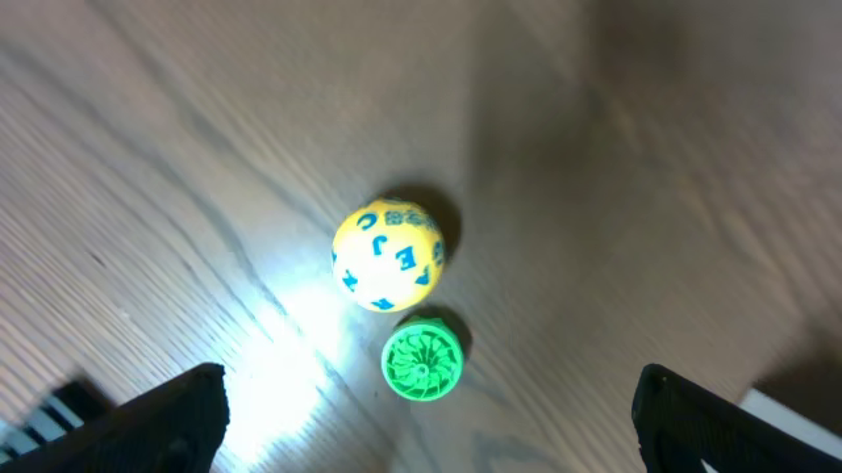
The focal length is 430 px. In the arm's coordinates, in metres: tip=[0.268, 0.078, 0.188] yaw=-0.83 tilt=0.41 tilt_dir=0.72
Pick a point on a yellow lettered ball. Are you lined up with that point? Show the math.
Yellow lettered ball: at (387, 242)
Going straight down, the gripper lands at: (419, 287)
Offset right in the image ≈ -0.017 m
Offset up in the image ≈ 0.025 m
Image right, in the arm's axes = (cos(yaw), sin(yaw)) = (cos(-0.83), sin(-0.83)) = (0.675, -0.738)
Image up, in the arm's axes = (-sin(yaw), cos(yaw)) = (0.738, 0.675)
Move = offset right × image right + offset up × image up = -0.017 × (0.675, -0.738) + 0.025 × (0.738, 0.675) = (0.007, 0.029) m
Target = tip + move = (0.268, 0.078) + (0.007, 0.029) = (0.275, 0.107) m
Distance to move = √(0.007² + 0.029²) = 0.030 m
Lined up (within 0.02 m)? 0.030 ≥ 0.02, so no
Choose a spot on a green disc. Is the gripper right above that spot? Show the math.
Green disc: at (422, 361)
Going straight down, the gripper lands at: (419, 287)
Offset right in the image ≈ 0.002 m
Offset up in the image ≈ -0.052 m
Image right, in the arm's axes = (cos(yaw), sin(yaw)) = (cos(-0.83), sin(-0.83)) = (0.675, -0.738)
Image up, in the arm's axes = (-sin(yaw), cos(yaw)) = (0.738, 0.675)
Move = offset right × image right + offset up × image up = 0.002 × (0.675, -0.738) + (-0.052) × (0.738, 0.675) = (-0.037, -0.037) m
Target = tip + move = (0.268, 0.078) + (-0.037, -0.037) = (0.231, 0.041) m
Distance to move = √((-0.037)² + (-0.037)²) = 0.052 m
Lined up (within 0.02 m)? 0.052 ≥ 0.02, so no
